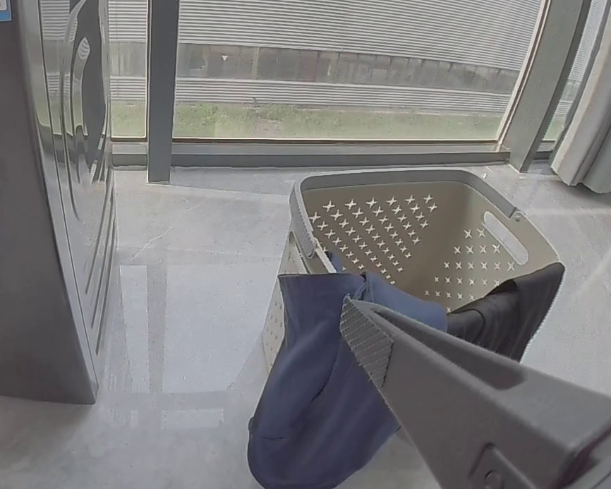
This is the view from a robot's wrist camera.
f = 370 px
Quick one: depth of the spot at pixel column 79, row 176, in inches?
approximately 13.0 in
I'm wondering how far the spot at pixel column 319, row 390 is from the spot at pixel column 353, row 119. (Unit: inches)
approximately 41.7 in
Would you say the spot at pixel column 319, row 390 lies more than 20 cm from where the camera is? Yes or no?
yes
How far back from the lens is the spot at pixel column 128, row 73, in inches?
approximately 33.4 in
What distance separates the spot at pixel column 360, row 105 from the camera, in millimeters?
approximately 1254 mm
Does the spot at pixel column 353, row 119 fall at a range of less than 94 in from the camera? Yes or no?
yes
